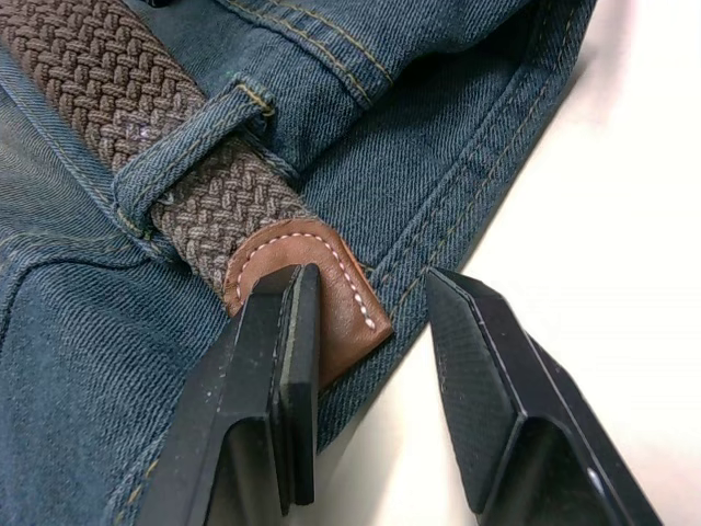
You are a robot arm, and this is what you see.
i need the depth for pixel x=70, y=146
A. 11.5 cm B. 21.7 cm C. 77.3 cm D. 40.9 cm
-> A.
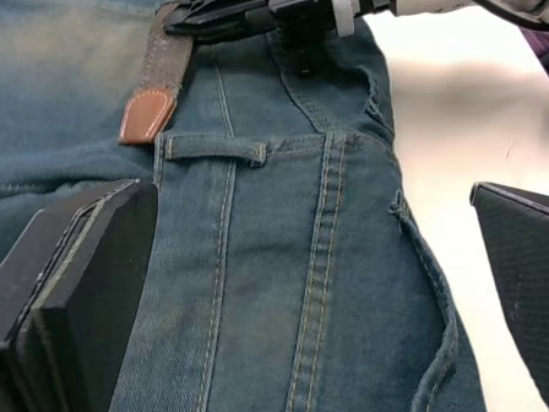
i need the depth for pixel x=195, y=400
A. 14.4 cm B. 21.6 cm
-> B.
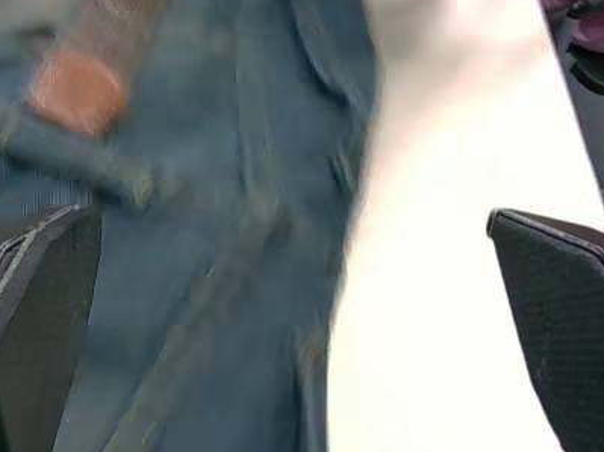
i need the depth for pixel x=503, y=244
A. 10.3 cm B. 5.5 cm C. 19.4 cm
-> A.
